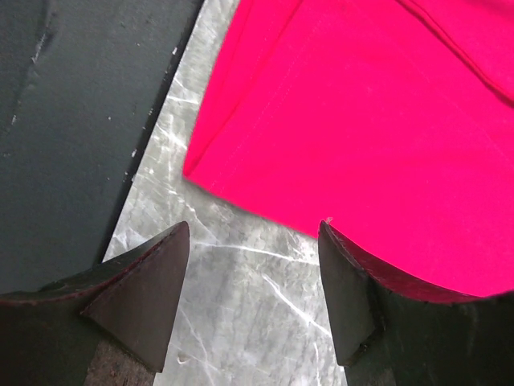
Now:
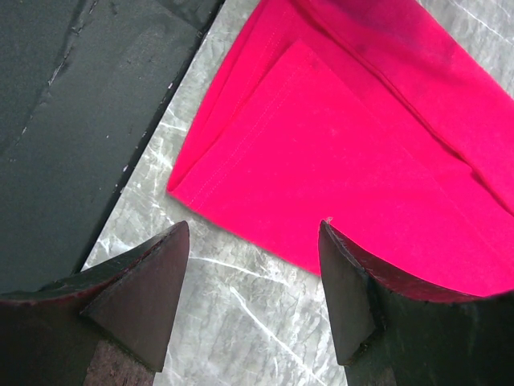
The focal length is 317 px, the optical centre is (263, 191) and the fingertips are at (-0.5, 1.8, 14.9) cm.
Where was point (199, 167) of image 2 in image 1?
[217, 145]
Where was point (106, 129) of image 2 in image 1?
[107, 109]
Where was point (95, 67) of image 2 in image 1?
[85, 36]
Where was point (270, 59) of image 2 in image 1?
[290, 7]
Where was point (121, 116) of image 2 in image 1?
[122, 92]
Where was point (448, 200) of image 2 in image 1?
[504, 160]
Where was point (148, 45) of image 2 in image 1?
[143, 2]
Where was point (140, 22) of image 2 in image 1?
out of view
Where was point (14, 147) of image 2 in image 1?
[6, 140]
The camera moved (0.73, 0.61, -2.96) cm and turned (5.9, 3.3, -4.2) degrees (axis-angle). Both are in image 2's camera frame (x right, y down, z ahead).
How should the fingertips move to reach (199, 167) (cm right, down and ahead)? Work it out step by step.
In image 1: (217, 145)
Lens distortion: small
Without the rotation = (217, 145) rotated by (-5.9, -3.3, 4.2) degrees = (201, 174)
Shift in y = 174 - 167 = 7 px, too small to triangulate
Depth by eye ~ 22.5 cm
Right of the camera = (x - centre x) * depth / focal length = (199 - 263) * 22.5 / 317 = -4.5 cm
Down from the camera = (y - centre y) * depth / focal length = (167 - 191) * 22.5 / 317 = -1.7 cm
Offset = (right, down, depth) - fingertips = (-4.5, -1.7, 22.5) - (-0.5, 1.8, 14.9) = (-4.0, -3.5, 7.6) cm
Between the fingers? no
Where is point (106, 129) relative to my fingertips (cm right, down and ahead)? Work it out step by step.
In image 1: (107, 109)
Lens distortion: small
Without the rotation = (107, 109) rotated by (-5.9, -3.3, 4.2) degrees = (93, 129)
Shift in x = 93 - 106 = -13 px
Pixels from centre = 93 - 263 = -170 px
Depth = (focal length * move right - pixels from centre * move ahead) / shift = (317 * 0.73 - (-170) * (-2.96)) / (-13) = (231.41 - 503.2) / (-13) = -271.79 / (-13) = 20.9 cm
Right of the camera = (x - centre x) * depth / focal length = (106 - 263) * 20.9 / 317 = -10.4 cm
Down from the camera = (y - centre y) * depth / focal length = (129 - 191) * 20.9 / 317 = -4.1 cm
Offset = (right, down, depth) - fingertips = (-10.4, -4.1, 20.9) - (-0.5, 1.8, 14.9) = (-9.9, -5.9, 6.0) cm
Between the fingers? no
